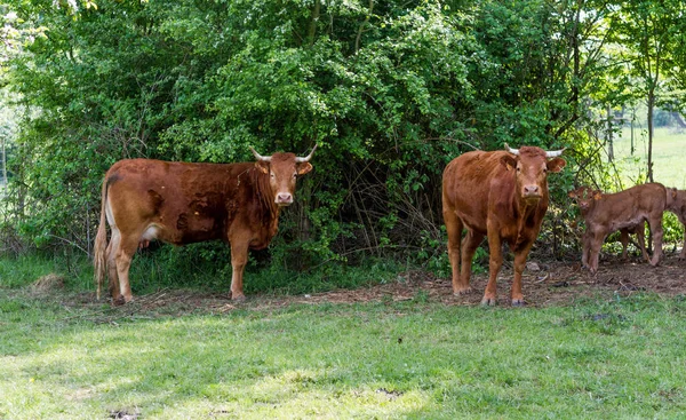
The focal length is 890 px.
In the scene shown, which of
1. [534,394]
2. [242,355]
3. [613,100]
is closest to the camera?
[534,394]

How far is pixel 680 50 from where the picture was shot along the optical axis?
13.2m

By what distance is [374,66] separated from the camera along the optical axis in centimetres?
1090

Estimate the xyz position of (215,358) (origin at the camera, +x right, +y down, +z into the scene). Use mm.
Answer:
(-1083, 1263, 7559)

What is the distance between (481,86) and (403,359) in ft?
21.6

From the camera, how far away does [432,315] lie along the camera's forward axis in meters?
9.38

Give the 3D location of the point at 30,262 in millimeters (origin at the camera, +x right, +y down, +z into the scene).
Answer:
(-4838, 814, 13766)

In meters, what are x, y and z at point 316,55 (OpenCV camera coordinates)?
(-0.33, -1.87, 10.79)

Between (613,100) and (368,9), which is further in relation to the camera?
(613,100)

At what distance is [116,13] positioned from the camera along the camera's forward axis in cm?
1337

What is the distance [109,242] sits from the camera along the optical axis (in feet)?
40.4

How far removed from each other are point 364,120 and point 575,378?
18.6ft

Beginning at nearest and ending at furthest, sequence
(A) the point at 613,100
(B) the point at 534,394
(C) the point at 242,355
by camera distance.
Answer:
(B) the point at 534,394, (C) the point at 242,355, (A) the point at 613,100

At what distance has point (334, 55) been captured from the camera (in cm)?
1109

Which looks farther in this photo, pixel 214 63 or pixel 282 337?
pixel 214 63

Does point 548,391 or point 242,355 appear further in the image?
point 242,355

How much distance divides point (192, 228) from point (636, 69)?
7446mm

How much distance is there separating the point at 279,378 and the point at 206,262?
6.03m

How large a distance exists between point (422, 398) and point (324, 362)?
4.12 feet

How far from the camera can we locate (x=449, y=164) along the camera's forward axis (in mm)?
11234

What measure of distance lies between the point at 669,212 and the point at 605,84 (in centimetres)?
240

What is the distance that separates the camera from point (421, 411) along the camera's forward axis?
236 inches

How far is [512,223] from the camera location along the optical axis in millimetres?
9859
